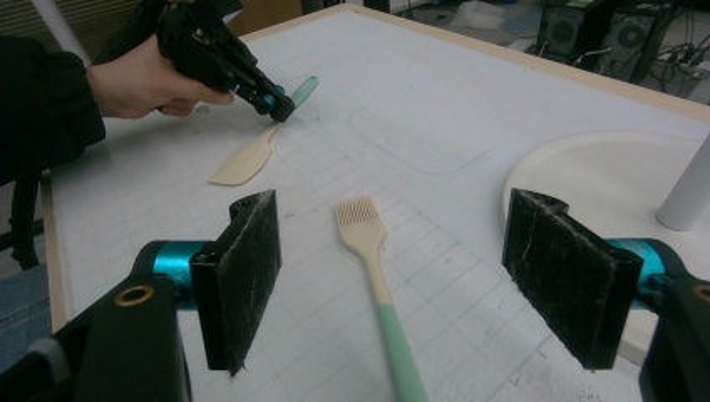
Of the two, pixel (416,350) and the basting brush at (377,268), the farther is the basting brush at (377,268).
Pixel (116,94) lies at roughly 34.5 centimetres from the camera.
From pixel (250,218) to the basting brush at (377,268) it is 16.5 centimetres.
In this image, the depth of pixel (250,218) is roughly 8.6 centimetres.
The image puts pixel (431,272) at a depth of 23.9 centimetres.
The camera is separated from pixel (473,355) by 19.7 centimetres.
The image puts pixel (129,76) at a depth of 33.8 centimetres.
